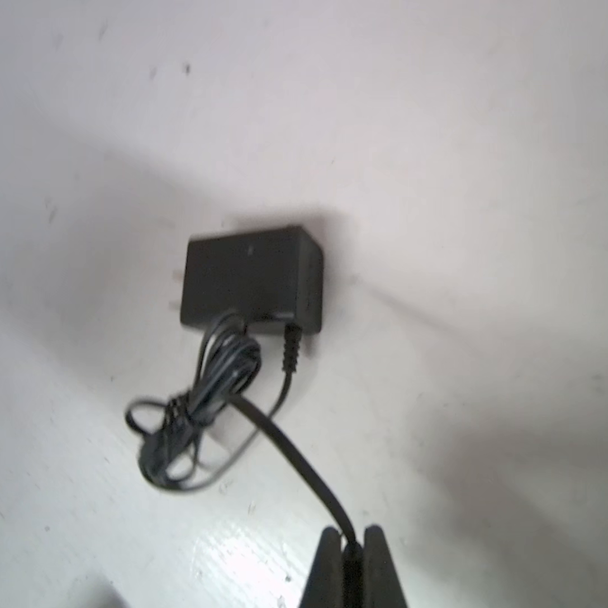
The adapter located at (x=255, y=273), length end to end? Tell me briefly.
Approximately 5 centimetres.

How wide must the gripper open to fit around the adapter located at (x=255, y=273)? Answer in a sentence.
My estimate is 3 centimetres.

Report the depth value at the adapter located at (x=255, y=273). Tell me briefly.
Looks like 14 centimetres.

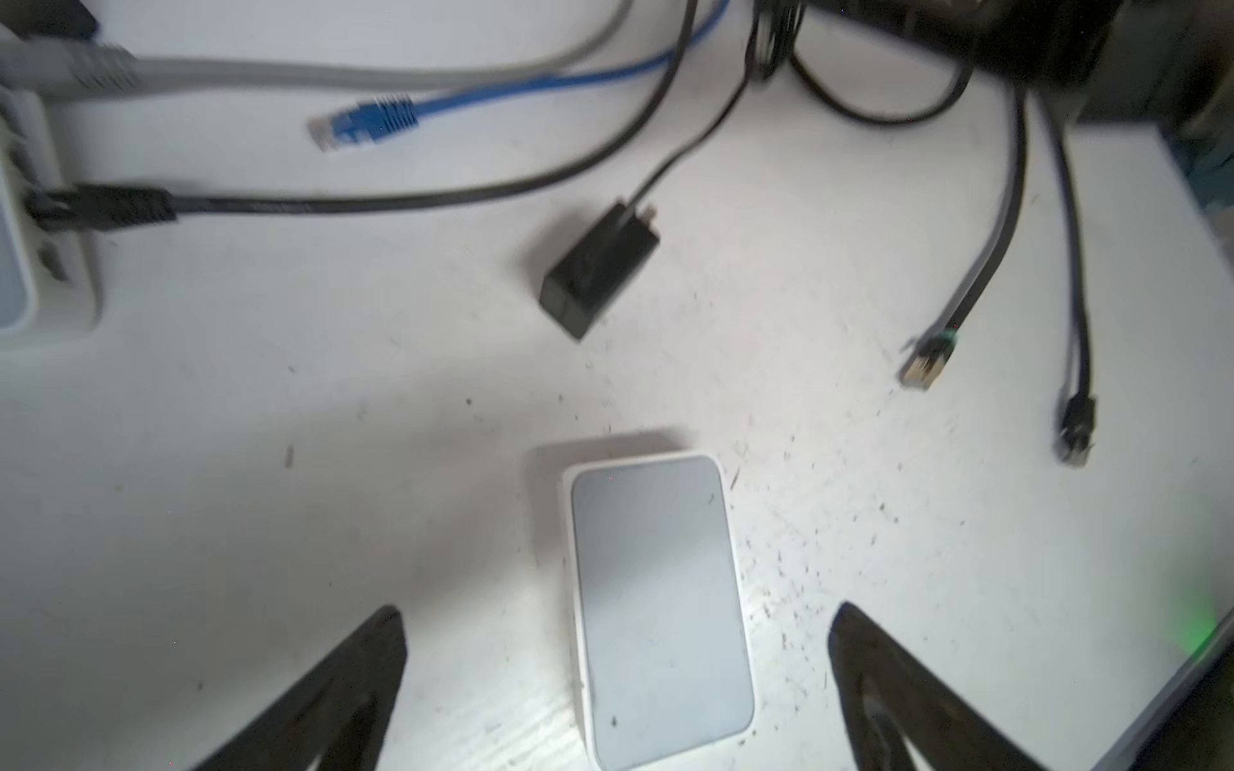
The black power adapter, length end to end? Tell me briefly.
Approximately 6 centimetres.

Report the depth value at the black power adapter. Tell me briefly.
Looks like 18 centimetres.

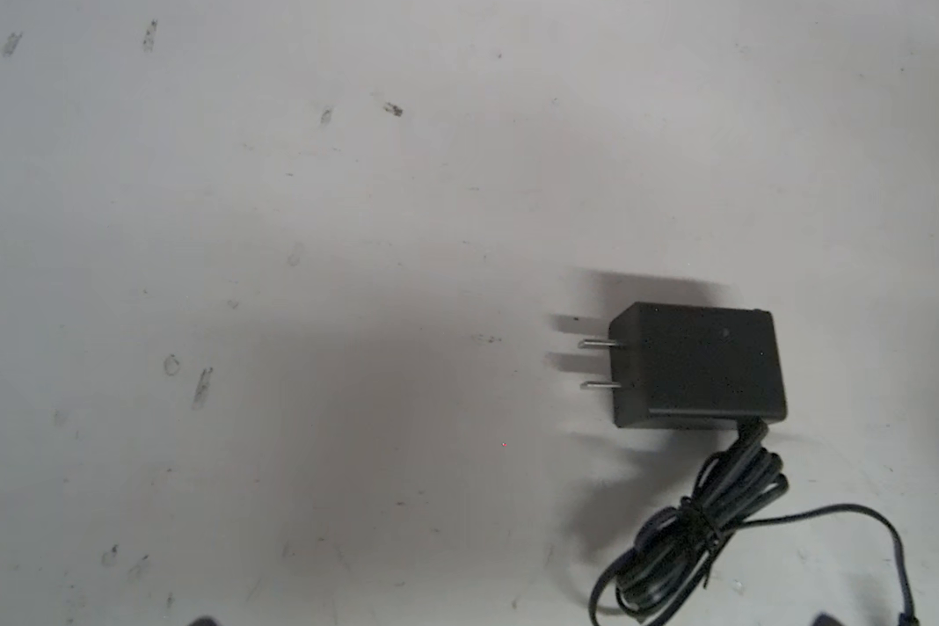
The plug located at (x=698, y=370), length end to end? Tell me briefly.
Approximately 5 centimetres.

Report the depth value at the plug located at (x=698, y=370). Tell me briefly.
Looks like 18 centimetres.

